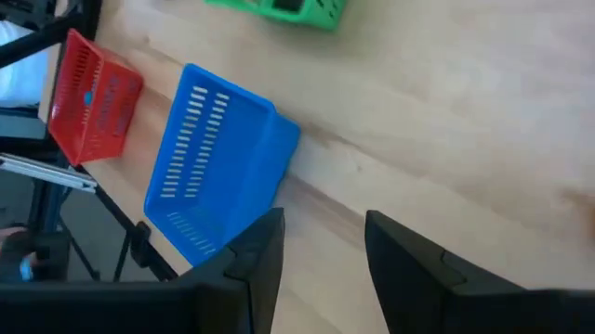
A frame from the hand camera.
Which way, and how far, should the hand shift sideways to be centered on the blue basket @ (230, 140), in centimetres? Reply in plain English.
I need to move sideways to line up with the blue basket @ (230, 140), and the move is 8.0 cm to the left.
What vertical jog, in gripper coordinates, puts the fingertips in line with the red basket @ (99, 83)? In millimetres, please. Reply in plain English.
The TCP, moving up or down in the gripper's frame to center on the red basket @ (99, 83), needs to go 26 mm up.
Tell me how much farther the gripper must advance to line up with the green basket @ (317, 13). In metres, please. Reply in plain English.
The approach-axis offset between the TCP and the green basket @ (317, 13) is 0.135 m.
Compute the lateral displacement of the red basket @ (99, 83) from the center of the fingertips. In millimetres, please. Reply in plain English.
Measured left/right from the fingertips, the red basket @ (99, 83) sits 247 mm to the left.
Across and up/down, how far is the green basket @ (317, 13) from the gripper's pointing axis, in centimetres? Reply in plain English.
The alignment correction needed for the green basket @ (317, 13) in the end effector's frame is 0.2 cm to the right and 8.4 cm up.
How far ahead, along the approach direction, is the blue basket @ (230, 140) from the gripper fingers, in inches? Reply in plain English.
The remaining forward travel before the fingers are even with the blue basket @ (230, 140) is 7.8 in.
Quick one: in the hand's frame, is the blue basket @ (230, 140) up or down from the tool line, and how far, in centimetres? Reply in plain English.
The TCP, moving up or down in the gripper's own frame to center on the blue basket @ (230, 140), needs to go 2.4 cm down.
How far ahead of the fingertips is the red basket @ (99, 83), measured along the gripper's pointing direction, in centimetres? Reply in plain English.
Projected onto the approach axis, the distance from the fingertips to the red basket @ (99, 83) comes to 27.0 cm.
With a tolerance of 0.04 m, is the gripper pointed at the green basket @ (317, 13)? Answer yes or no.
No.
